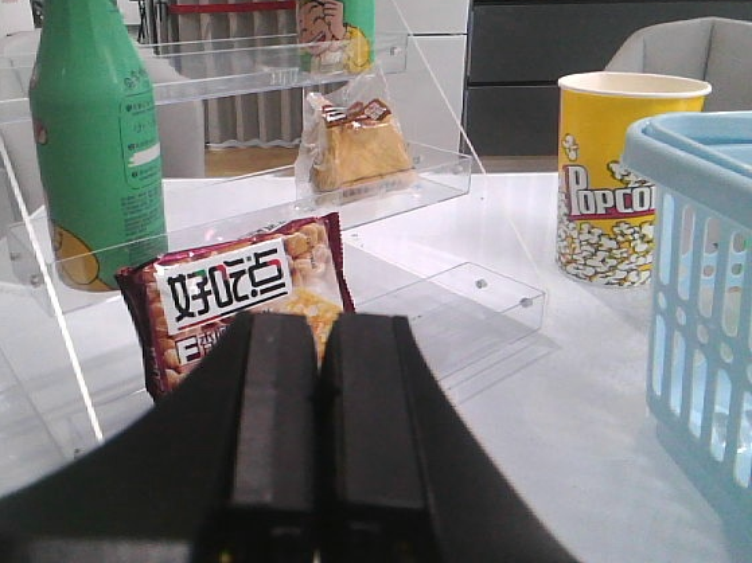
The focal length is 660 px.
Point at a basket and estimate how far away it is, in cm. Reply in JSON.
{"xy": [693, 153], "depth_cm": 31.8}
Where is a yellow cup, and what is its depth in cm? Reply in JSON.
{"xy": [604, 200], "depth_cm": 56.7}
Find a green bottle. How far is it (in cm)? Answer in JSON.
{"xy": [89, 92], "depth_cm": 34.3}
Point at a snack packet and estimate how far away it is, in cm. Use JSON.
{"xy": [182, 294], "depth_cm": 35.1}
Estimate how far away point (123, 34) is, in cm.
35.6
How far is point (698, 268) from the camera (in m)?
0.337
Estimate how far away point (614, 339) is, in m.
0.514
